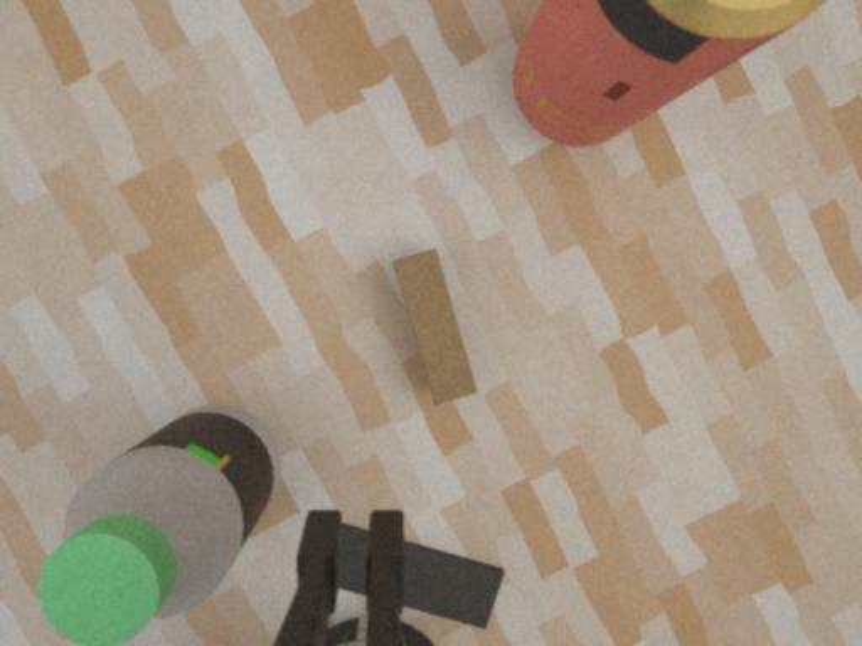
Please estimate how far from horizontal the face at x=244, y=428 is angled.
roughly 90°

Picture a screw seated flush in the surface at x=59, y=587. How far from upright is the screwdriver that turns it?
roughly 0°

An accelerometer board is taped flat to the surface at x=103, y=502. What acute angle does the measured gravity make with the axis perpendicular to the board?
roughly 59°

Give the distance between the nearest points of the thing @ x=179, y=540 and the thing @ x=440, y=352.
roughly 67 millimetres

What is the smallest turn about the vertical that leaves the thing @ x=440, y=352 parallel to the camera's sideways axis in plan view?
roughly 74°

